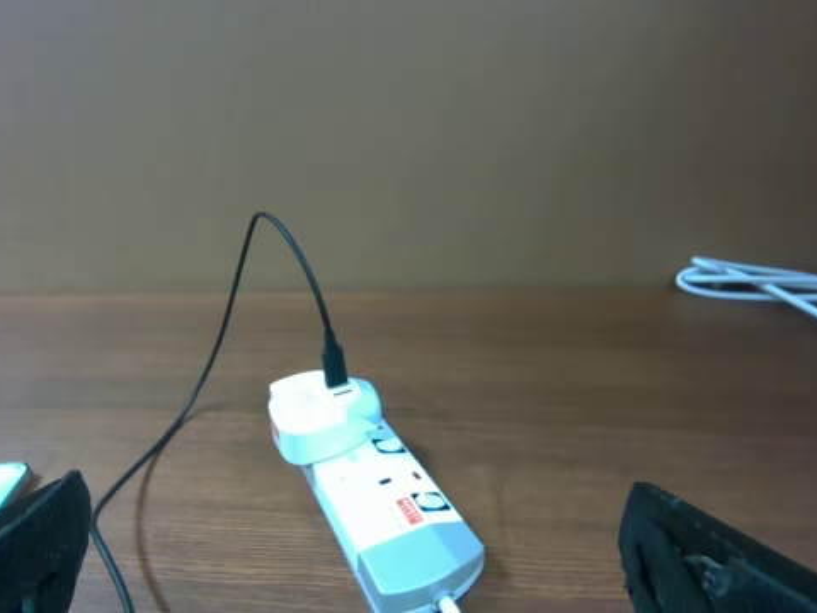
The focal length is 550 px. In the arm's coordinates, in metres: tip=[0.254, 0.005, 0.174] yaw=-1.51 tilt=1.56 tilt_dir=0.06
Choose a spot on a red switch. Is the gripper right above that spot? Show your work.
Red switch: at (431, 501)
Where the gripper would land: below the image
Offset right in the image: about 0.036 m
Offset up in the image: about 0.166 m
Image right, in the arm's axes = (cos(yaw), sin(yaw)) = (cos(-1.51), sin(-1.51)) = (0.061, -0.998)
Image up, in the arm's axes = (-sin(yaw), cos(yaw)) = (0.998, 0.061)
Move = offset right * image right + offset up * image up = 0.036 * (0.061, -0.998) + 0.166 * (0.998, 0.061) = (0.168, -0.026) m
New position = tip + move = (0.254, 0.005) + (0.168, -0.026) = (0.422, -0.021) m
Length of the move = sqrt(0.168^2 + (-0.026)^2) = 0.170 m
Lined up (within 0.02 m)? 0.170 >= 0.02, so no
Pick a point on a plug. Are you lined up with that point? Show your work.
Plug: at (324, 418)
Where the gripper would land: below the image
Offset right in the image: about -0.026 m
Offset up in the image: about 0.206 m
Image right, in the arm's axes = (cos(yaw), sin(yaw)) = (cos(-1.51), sin(-1.51)) = (0.061, -0.998)
Image up, in the arm's axes = (-sin(yaw), cos(yaw)) = (0.998, 0.061)
Move = offset right * image right + offset up * image up = -0.026 * (0.061, -0.998) + 0.206 * (0.998, 0.061) = (0.204, 0.039) m
New position = tip + move = (0.254, 0.005) + (0.204, 0.039) = (0.458, 0.044) m
Length of the move = sqrt(0.204^2 + 0.039^2) = 0.208 m
Lined up (within 0.02 m)? 0.208 >= 0.02, so no
